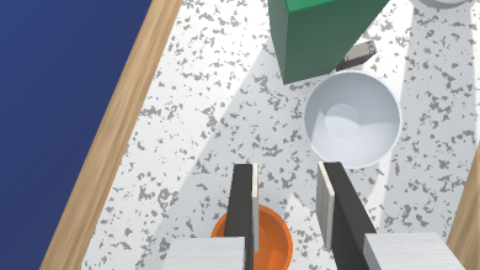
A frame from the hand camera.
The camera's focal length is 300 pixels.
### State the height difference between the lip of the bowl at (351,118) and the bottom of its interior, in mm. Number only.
46

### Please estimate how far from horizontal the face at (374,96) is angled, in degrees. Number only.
58

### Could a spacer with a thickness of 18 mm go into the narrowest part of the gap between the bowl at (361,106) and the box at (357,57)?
no

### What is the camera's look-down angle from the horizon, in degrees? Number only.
82

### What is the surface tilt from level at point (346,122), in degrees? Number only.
0

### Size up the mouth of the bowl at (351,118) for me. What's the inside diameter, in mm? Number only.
99

